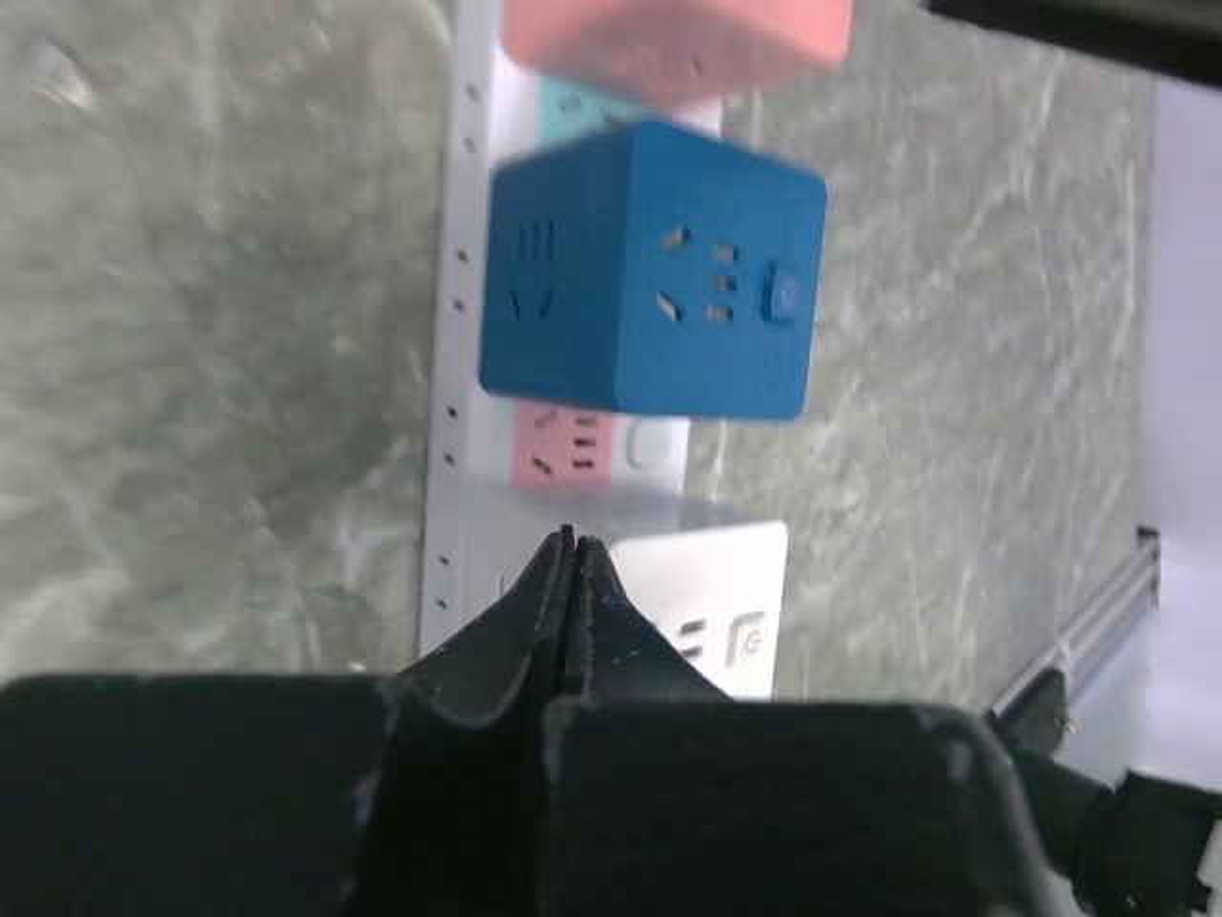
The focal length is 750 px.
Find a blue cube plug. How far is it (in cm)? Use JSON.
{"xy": [652, 287], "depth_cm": 14.9}
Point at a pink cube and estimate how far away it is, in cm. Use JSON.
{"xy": [655, 52], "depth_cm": 17.0}
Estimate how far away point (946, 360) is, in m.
0.39
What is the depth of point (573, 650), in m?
0.09
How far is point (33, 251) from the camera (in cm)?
15.9
